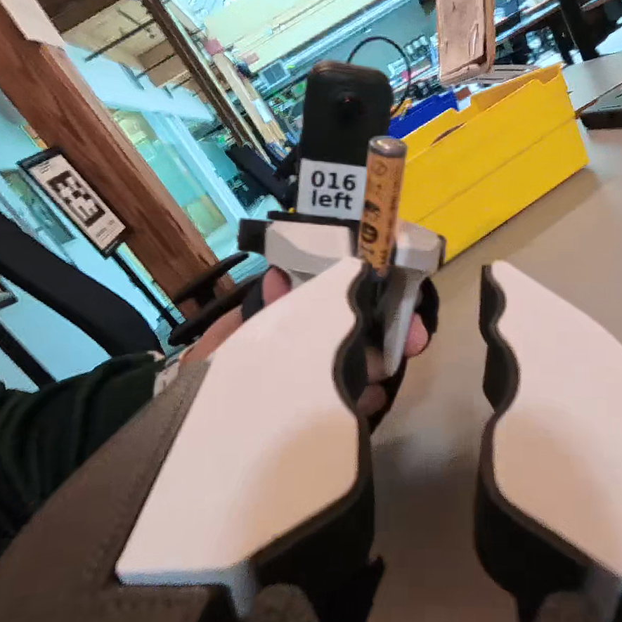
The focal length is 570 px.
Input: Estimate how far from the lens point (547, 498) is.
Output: about 6.8 cm
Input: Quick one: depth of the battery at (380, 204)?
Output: about 15.8 cm
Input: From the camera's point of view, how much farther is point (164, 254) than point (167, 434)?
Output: about 187.7 cm
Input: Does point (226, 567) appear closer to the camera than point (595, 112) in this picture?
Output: yes
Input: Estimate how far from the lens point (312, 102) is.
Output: about 29.2 cm
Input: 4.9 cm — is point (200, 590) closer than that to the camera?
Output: no
